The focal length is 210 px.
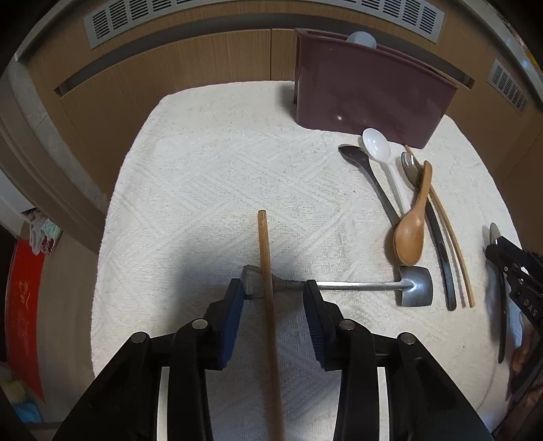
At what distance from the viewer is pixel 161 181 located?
0.549 feet

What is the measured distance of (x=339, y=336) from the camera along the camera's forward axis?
0.072m

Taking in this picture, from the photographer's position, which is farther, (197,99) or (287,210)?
(197,99)

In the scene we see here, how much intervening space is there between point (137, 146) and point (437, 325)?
0.340 m

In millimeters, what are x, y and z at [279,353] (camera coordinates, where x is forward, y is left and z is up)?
(111, -5, -75)

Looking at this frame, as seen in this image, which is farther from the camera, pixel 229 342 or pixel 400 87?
pixel 400 87

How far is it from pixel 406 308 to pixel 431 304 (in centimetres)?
2.6

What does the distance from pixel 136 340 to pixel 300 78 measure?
227 mm

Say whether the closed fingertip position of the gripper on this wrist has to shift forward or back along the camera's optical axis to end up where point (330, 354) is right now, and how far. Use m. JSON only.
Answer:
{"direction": "back", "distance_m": 0.065}

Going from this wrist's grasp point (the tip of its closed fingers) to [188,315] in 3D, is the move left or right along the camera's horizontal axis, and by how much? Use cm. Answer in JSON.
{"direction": "left", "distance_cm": 5.4}

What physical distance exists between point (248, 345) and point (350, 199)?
0.437ft

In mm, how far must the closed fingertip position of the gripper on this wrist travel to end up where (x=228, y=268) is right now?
30

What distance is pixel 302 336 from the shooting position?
0.116 meters

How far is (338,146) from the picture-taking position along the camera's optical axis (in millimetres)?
195

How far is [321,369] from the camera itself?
0.105 meters

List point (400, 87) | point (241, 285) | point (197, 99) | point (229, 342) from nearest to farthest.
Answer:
point (229, 342) < point (241, 285) < point (400, 87) < point (197, 99)

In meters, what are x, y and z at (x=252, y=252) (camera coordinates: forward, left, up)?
(0.140, 0.013, -0.016)

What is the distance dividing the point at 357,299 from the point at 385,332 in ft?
0.109

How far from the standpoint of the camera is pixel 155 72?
0.751 ft

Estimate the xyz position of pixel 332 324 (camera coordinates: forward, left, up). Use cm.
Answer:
(7.8, -2.5, -4.0)

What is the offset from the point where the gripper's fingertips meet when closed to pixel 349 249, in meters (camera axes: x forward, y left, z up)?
(0.012, -0.056, 0.020)

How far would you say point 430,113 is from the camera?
0.157 metres

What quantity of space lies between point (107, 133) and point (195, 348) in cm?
47.8

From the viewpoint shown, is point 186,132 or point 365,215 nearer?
point 365,215

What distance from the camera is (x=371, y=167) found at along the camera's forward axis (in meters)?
0.183

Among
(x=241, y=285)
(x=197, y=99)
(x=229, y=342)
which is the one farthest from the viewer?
(x=197, y=99)

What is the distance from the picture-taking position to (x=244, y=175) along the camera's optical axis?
0.171 m
